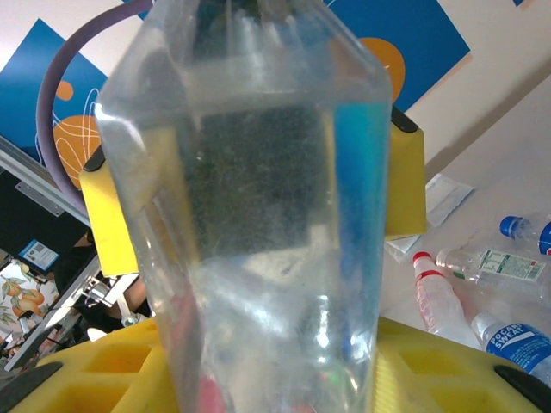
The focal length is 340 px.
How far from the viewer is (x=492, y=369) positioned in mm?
62

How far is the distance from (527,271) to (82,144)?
0.771 meters

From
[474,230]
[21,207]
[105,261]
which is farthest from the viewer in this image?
[21,207]

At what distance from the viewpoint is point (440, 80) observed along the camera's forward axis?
691 mm

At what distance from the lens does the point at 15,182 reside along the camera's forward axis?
2.761 feet

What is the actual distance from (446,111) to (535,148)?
0.671 feet

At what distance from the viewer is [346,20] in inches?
24.81

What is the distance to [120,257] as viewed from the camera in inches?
3.74

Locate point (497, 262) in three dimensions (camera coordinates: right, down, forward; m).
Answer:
(0.274, 0.069, 0.411)

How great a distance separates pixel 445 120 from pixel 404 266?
1.133 ft

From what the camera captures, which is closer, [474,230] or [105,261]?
[105,261]

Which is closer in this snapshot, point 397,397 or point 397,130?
point 397,397

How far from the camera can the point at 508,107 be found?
697mm

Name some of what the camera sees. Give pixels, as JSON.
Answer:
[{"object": "clear bottle", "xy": [258, 224]}]

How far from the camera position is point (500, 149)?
616mm

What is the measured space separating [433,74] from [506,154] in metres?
0.217

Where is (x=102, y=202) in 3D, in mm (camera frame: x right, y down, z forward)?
(-47, -1, 92)

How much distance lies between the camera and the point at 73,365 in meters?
0.063
